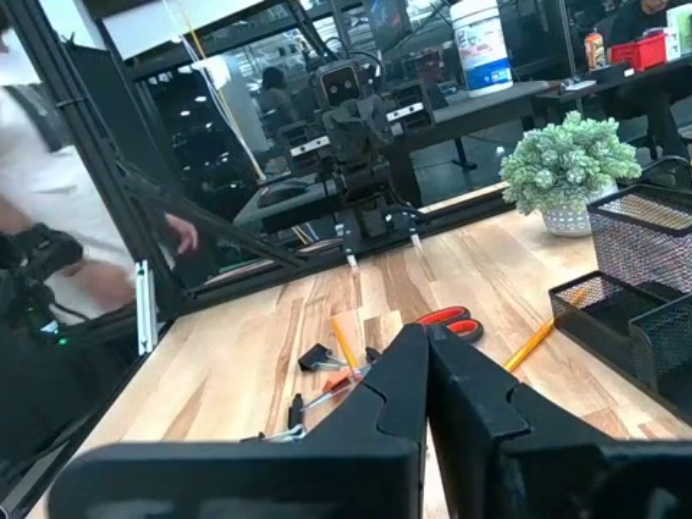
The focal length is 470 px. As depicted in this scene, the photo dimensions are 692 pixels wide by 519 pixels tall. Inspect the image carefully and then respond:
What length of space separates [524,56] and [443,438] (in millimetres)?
3300

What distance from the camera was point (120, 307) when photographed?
84.6 cm

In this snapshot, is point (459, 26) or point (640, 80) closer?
point (459, 26)

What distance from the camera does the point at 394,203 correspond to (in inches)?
30.06

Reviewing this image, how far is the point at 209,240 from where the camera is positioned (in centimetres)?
87.6

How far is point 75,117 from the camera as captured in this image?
68.0cm

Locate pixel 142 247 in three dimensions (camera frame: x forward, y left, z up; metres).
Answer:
(0.740, 0.308, 0.019)

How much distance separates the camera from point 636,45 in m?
2.041

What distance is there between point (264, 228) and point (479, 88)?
59.5cm

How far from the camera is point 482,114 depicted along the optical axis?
100.6 centimetres

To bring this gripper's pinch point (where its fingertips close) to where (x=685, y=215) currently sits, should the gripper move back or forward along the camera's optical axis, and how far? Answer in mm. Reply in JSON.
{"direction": "forward", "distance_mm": 217}

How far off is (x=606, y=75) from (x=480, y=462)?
2.579 meters

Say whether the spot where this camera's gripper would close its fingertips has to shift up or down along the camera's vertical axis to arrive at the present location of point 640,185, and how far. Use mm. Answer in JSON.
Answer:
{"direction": "up", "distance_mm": 80}

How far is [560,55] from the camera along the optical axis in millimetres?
2609

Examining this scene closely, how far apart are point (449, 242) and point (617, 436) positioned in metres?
0.430

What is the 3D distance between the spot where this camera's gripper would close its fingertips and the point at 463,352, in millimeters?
21

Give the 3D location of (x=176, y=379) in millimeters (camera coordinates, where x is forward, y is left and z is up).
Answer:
(570, 198, -142)

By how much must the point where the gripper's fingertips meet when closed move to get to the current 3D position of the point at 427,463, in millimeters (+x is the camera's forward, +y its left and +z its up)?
(205, -35, -119)

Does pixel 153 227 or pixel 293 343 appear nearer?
pixel 293 343

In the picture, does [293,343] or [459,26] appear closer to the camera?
[293,343]

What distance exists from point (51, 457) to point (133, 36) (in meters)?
2.832

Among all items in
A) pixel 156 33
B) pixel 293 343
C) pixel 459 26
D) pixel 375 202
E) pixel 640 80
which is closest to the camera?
pixel 293 343

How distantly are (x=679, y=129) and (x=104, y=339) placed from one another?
315.3 centimetres

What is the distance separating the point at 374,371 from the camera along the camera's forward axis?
8.0cm

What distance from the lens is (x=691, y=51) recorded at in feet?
6.695

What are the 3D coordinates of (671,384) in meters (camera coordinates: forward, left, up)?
(0.294, -0.218, -0.084)

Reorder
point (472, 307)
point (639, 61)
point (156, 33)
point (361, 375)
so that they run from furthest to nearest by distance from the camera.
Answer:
point (156, 33) > point (639, 61) > point (472, 307) > point (361, 375)
